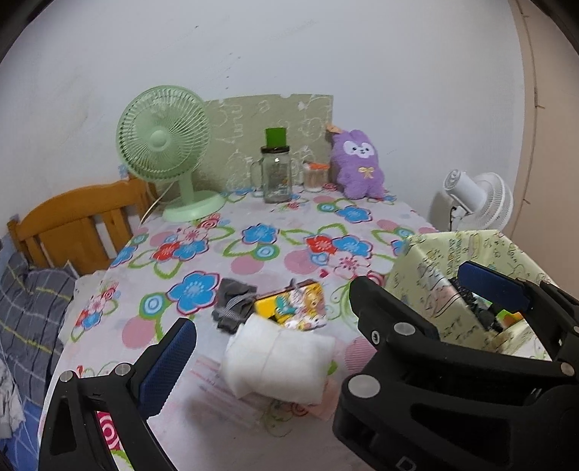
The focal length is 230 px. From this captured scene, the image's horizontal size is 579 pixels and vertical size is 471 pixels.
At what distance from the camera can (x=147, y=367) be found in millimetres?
65

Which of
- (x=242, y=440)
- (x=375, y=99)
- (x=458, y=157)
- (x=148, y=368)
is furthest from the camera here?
(x=458, y=157)

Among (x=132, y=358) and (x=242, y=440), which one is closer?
(x=242, y=440)

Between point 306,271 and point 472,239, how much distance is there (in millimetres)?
249

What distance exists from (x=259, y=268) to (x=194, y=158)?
28.2cm

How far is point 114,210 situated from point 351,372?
79.4 centimetres

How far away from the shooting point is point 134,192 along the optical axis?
0.594 metres

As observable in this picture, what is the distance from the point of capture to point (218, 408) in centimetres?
16.8

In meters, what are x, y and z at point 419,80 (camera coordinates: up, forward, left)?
(0.538, 0.574, -0.434)

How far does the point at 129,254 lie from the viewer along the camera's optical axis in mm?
406

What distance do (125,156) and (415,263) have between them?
553mm

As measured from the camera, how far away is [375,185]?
0.588m

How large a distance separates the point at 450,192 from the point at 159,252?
853 mm

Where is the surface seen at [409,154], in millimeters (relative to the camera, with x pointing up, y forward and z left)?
(291, 708, -415)

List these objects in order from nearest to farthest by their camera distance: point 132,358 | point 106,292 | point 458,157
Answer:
point 132,358 < point 106,292 < point 458,157

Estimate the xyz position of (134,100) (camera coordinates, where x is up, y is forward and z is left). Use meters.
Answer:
(0.280, 0.339, 0.312)

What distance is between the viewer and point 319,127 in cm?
64.0

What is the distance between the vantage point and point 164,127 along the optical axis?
37.4 centimetres

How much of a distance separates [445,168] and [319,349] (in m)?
0.892

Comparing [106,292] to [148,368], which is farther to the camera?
[106,292]

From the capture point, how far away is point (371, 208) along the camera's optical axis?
0.546 meters

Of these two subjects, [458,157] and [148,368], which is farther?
[458,157]

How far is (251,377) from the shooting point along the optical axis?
160mm
